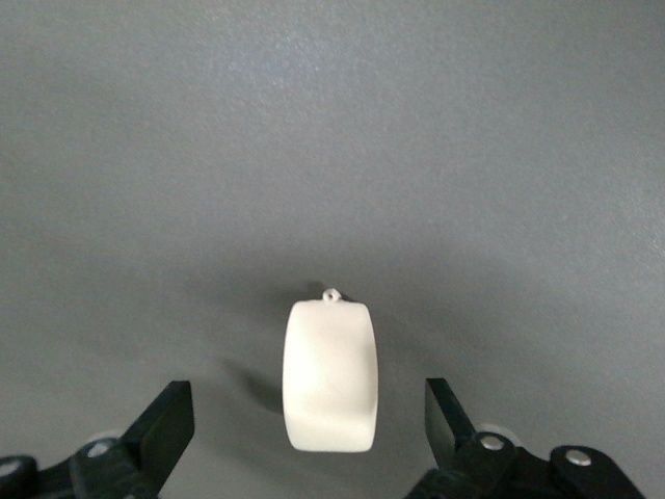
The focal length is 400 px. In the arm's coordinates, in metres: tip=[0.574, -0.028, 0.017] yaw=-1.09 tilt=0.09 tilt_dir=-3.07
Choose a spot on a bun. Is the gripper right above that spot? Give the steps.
Bun: at (328, 376)
Where the gripper would land: (310, 406)
Error right in the image ≈ 0.010 m
Error up in the image ≈ 0.021 m
Image right, in the arm's axes = (cos(yaw), sin(yaw)) = (cos(-1.09), sin(-1.09)) = (0.462, -0.887)
Image up, in the arm's axes = (-sin(yaw), cos(yaw)) = (0.887, 0.462)
Move = error right · image right + error up · image up = 0.010 · (0.462, -0.887) + 0.021 · (0.887, 0.462) = (0.023, 0.001) m
Goal = tip + move = (0.574, -0.028) + (0.023, 0.001) = (0.597, -0.027) m
Length of the move = √(0.023² + 0.001²) = 0.023 m
Lined up (within 0.02 m)? 0.023 ≥ 0.02, so no
